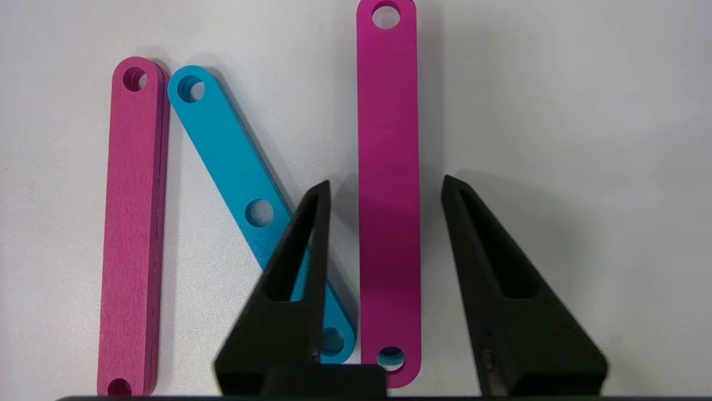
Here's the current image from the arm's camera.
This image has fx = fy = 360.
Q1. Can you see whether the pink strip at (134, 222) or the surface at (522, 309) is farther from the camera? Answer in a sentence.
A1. Between the surface at (522, 309) and the pink strip at (134, 222), the one that lies farther from the camera is the pink strip at (134, 222).

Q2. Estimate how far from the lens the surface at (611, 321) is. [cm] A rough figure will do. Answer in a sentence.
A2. The z-distance from the camera to the surface at (611, 321) is 12 cm.

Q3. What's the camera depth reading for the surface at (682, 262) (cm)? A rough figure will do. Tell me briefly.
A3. The depth of the surface at (682, 262) is 12 cm.

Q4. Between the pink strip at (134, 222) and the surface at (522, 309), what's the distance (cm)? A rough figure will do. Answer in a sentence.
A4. The straight-line distance between the pink strip at (134, 222) and the surface at (522, 309) is 13 cm.

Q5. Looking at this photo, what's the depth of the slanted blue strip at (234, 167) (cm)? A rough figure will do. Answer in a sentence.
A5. The distance from the camera to the slanted blue strip at (234, 167) comes out to 13 cm.

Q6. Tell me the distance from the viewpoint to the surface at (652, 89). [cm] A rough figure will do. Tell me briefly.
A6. The surface at (652, 89) sits 12 cm from the camera.

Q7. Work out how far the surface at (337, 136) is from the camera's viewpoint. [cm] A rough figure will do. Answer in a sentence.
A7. Relative to the camera, the surface at (337, 136) sits at a depth of 13 cm.

